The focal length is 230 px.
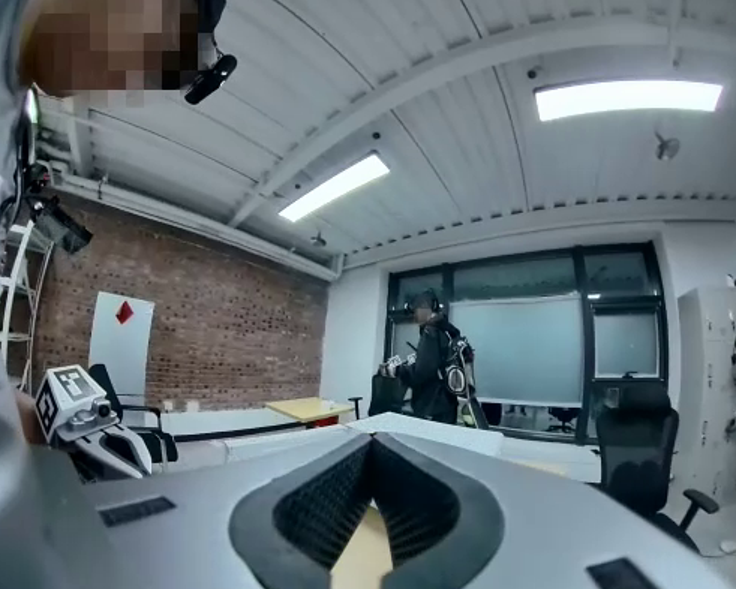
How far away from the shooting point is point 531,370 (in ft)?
7.139

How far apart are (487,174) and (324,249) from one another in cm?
269.0

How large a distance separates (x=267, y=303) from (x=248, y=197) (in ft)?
4.968

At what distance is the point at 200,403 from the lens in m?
2.268

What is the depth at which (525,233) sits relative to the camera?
2288mm

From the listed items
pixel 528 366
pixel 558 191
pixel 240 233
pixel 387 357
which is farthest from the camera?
pixel 387 357

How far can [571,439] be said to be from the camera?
1.640 meters

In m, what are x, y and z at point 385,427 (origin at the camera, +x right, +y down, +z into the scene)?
(0.058, 0.438, 0.669)

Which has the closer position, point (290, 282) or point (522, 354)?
point (522, 354)

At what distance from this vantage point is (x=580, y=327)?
1.945 m

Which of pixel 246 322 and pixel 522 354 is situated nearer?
pixel 522 354

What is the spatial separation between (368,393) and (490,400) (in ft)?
5.604

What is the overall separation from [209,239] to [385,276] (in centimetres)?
262.0

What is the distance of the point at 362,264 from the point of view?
3.729m

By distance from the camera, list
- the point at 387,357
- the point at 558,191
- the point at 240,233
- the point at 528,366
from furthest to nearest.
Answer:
the point at 387,357
the point at 240,233
the point at 528,366
the point at 558,191

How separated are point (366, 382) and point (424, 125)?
3.133 m

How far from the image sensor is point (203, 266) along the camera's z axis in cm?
257.5

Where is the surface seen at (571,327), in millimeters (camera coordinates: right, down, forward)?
(2288, 306, 2010)

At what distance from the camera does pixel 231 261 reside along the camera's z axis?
2883 mm

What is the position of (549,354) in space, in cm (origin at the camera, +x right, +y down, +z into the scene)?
(206.2, 63.0, 209.6)

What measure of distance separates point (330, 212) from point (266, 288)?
1.468 m

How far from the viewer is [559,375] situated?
1.956 metres

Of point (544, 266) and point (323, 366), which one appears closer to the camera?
point (544, 266)
